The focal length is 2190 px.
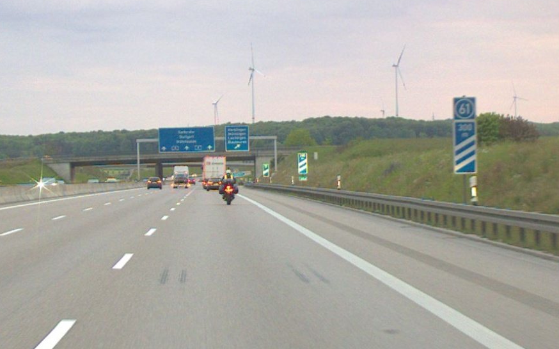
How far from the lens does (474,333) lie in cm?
1981

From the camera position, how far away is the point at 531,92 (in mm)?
62261

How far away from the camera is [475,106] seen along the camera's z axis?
6247 cm

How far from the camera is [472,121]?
203 ft

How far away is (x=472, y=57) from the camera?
204ft

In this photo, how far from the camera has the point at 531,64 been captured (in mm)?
62254

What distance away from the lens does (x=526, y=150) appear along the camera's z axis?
7516 centimetres

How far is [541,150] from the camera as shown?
71.9 meters

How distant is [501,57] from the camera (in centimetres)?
6231
